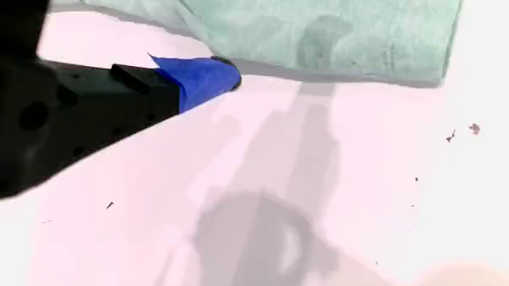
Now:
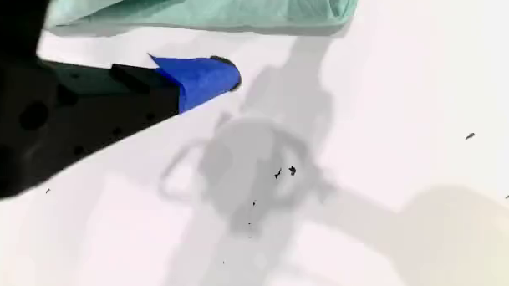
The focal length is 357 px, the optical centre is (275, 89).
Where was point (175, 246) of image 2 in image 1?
[292, 258]
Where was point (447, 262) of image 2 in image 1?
out of view
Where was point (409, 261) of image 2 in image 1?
out of view
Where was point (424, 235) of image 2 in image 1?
out of view
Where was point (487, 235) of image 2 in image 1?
out of view
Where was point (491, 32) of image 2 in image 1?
out of view
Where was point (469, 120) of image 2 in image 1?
out of view
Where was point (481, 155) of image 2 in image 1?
out of view
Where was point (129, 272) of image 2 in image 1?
out of view
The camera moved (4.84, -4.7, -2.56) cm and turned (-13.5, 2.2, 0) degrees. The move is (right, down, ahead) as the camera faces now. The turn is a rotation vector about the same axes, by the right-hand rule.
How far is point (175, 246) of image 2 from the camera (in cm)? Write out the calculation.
Same point in image 1: (292, 258)
Lens distortion: too large to triangulate
Depth: about 17.5 cm
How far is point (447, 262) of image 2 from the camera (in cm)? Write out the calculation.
Same point in image 1: out of view, so can't triangulate
Depth: about 11.3 cm
